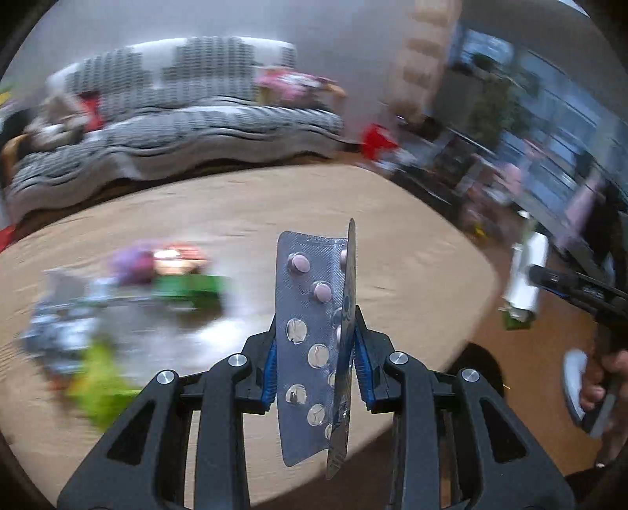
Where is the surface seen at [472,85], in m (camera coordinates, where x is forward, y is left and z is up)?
(1.607, -1.611, 1.724)

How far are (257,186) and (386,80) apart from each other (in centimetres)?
221.3

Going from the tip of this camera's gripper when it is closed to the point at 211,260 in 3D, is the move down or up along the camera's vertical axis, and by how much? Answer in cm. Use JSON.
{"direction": "up", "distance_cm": 2.6}

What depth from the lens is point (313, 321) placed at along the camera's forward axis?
94mm

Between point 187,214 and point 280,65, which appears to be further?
point 280,65

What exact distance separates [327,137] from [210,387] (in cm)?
117.0

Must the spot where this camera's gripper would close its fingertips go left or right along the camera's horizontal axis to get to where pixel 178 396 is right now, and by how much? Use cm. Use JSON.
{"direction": "left", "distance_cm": 4.4}

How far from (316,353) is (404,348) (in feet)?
0.665

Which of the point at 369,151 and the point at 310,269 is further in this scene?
the point at 369,151

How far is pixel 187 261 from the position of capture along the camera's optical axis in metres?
0.261

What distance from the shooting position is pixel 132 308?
0.200 meters

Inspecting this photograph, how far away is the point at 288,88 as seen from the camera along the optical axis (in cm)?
100.3

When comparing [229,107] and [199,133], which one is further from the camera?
[229,107]

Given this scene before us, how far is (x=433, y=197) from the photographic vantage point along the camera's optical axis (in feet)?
3.695

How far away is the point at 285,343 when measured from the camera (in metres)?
0.090

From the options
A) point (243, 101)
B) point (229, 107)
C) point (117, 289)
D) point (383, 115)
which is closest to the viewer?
point (117, 289)

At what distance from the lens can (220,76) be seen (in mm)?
1015

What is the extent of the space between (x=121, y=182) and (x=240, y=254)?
0.726 metres

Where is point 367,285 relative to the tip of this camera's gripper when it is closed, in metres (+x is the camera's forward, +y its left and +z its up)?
(0.188, -0.072, -0.007)

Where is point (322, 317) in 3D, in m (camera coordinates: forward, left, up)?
(0.095, -0.003, -0.025)

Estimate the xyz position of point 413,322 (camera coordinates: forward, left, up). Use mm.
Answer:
(282, -127, -87)

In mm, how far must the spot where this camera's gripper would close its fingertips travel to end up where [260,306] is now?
148

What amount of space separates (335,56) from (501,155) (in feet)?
7.060

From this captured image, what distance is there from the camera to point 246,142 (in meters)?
0.857

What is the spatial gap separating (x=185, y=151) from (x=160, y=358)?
79.8 centimetres

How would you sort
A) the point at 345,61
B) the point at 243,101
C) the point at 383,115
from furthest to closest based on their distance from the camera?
the point at 383,115 > the point at 345,61 > the point at 243,101

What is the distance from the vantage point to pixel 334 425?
88mm
